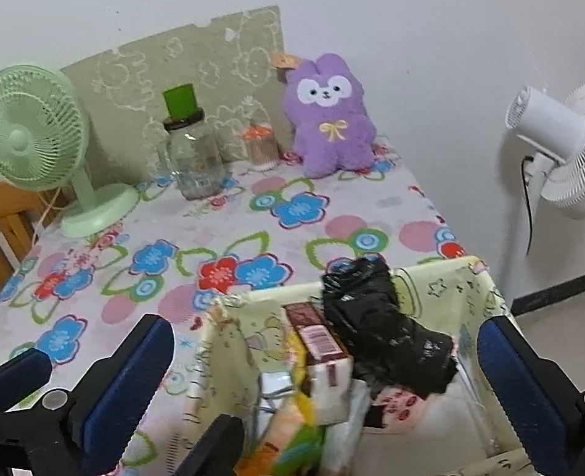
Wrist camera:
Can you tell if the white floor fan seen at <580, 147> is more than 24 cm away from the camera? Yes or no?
Yes.
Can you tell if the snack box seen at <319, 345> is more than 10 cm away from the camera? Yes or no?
Yes.
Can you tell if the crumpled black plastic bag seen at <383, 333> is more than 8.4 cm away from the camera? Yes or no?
Yes.
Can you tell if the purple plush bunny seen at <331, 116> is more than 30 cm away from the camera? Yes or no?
Yes.
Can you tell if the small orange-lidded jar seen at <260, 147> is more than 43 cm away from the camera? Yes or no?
Yes.
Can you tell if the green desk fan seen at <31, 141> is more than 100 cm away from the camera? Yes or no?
No.
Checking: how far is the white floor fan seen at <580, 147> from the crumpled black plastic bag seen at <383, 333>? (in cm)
61.6
